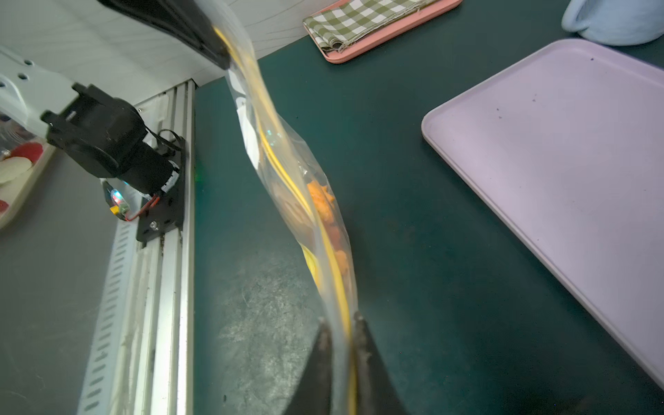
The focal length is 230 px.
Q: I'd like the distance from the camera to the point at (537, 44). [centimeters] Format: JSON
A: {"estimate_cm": 37.3}
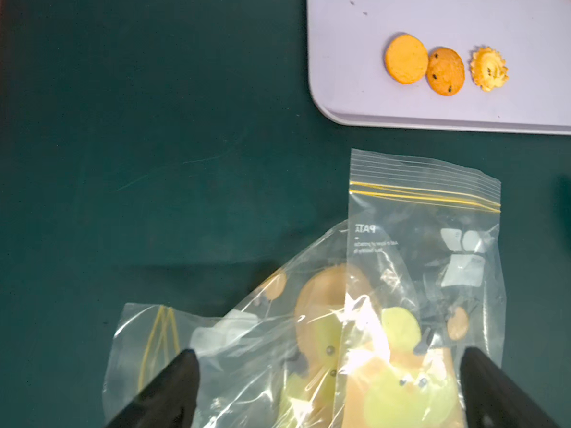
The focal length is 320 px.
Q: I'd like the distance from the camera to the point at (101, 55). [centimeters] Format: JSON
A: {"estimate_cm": 24.9}
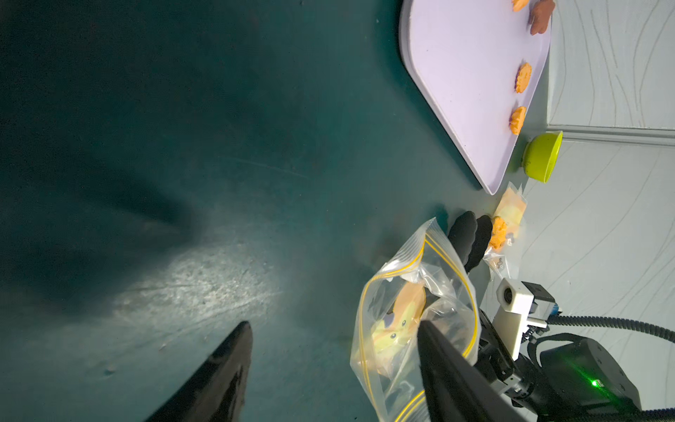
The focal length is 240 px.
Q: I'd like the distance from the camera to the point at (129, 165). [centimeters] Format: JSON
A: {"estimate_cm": 8.7}
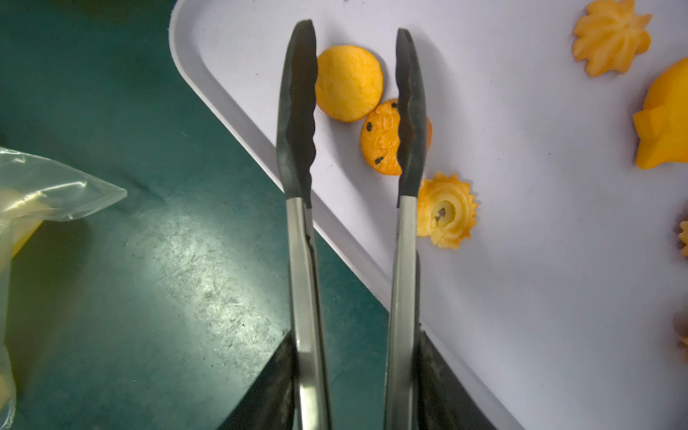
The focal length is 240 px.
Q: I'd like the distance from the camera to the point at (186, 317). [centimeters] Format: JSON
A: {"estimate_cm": 15.1}
